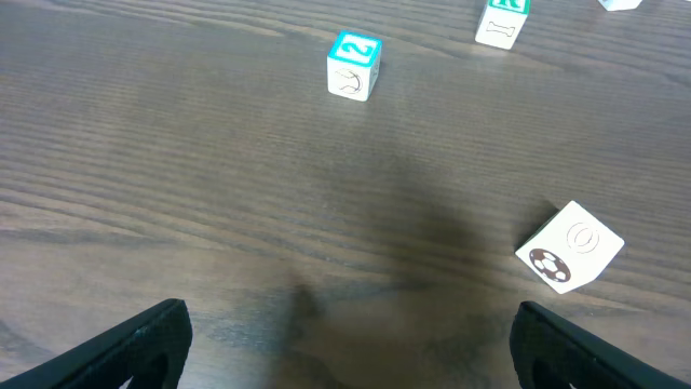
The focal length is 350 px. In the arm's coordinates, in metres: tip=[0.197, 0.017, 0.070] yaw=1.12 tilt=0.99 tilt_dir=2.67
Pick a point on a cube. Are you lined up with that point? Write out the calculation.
Cube: pixel (353, 57)
Spot straight below the gripper: (340, 353)
Error right in the picture ≈ 0.004 m
Error up in the picture ≈ 0.169 m
Picture right, in the arm's axes = (cos(yaw), sin(yaw)) = (cos(1.12), sin(1.12)) = (0.436, 0.900)
Picture up, in the arm's axes = (-sin(yaw), cos(yaw)) = (-0.900, 0.436)
Move = error right * picture right + error up * picture up = 0.004 * (0.436, 0.900) + 0.169 * (-0.900, 0.436) = (-0.150, 0.077) m
New position = tip + move = (0.197, 0.017) + (-0.150, 0.077) = (0.047, 0.094) m
Distance to move = sqrt((-0.150)^2 + 0.077^2) = 0.169 m
Lined up (within 0.02 m)? 0.169 >= 0.02, so no
